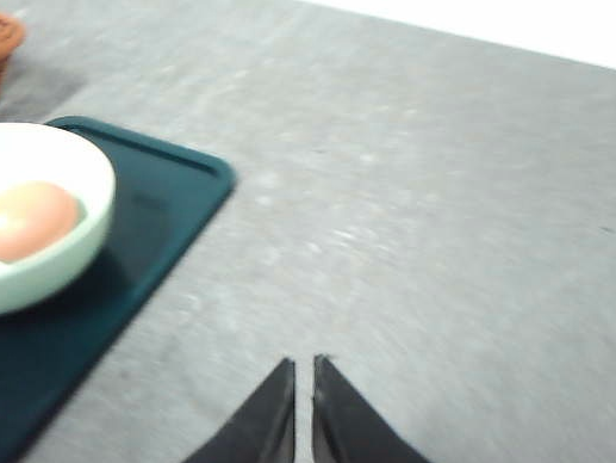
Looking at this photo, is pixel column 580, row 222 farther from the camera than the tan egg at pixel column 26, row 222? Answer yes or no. yes
